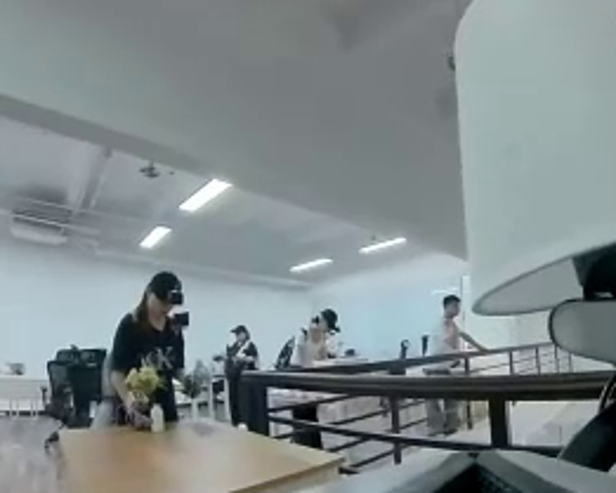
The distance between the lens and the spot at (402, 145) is 130 in.
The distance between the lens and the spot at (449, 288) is 215 in.
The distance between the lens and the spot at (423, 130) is 139 in.
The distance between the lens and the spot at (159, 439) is 61 in.
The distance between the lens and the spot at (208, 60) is 88 in.
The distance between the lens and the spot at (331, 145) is 111 in.
